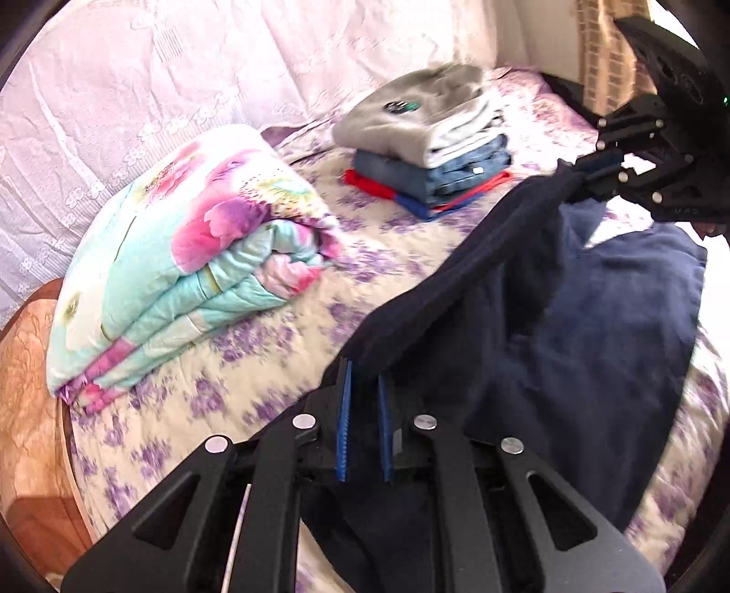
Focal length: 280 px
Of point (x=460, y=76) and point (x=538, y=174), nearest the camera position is point (x=460, y=76).
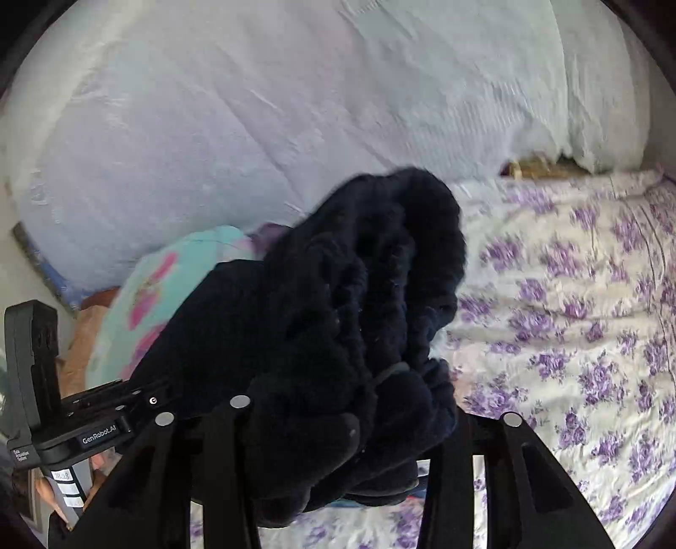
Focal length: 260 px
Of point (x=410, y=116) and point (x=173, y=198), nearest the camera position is point (x=410, y=116).
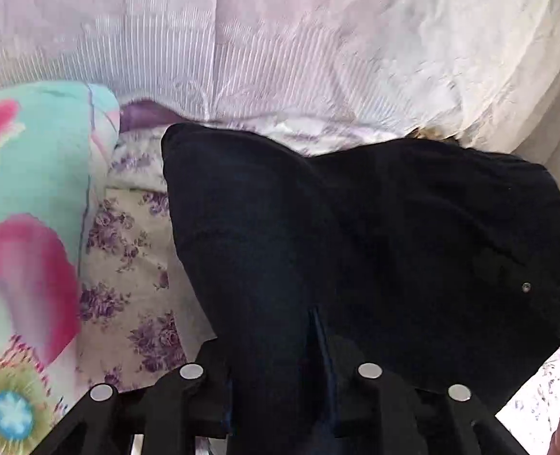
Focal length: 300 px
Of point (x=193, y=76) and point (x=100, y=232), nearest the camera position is point (x=100, y=232).
